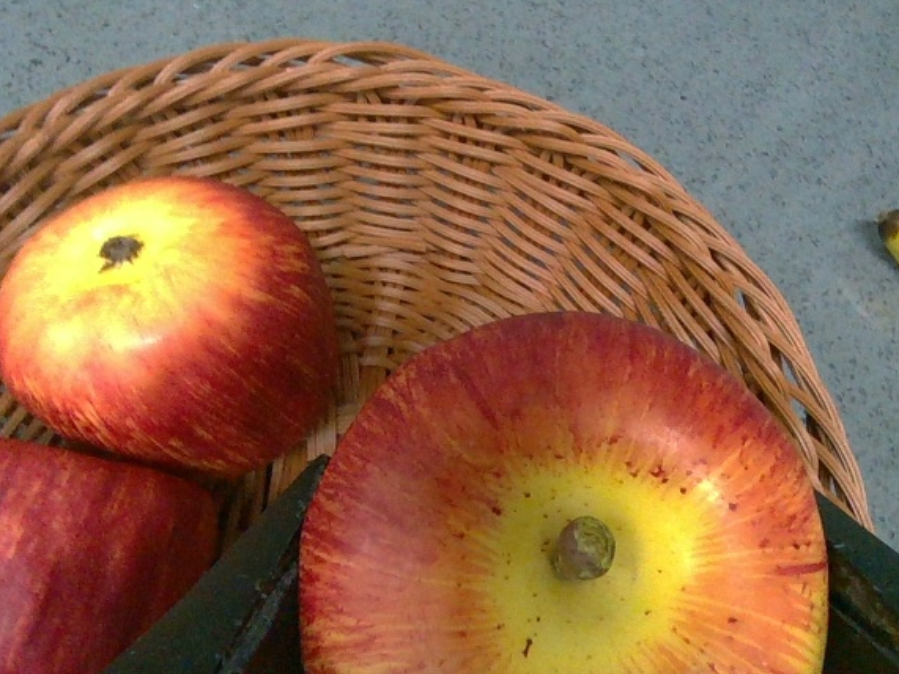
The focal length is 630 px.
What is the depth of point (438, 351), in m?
0.075
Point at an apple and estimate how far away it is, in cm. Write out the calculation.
Location: (564, 515)
Opposite edges: (312, 508), (817, 508)
Size in pixels = 817 − 312 = 505 px
True size ≈ 5.8 cm
Distance = focal length × true size ÷ size in pixels = 630 × 5.8 ÷ 505 = 7.2 cm
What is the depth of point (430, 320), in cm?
20.5
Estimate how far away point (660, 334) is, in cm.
7.7
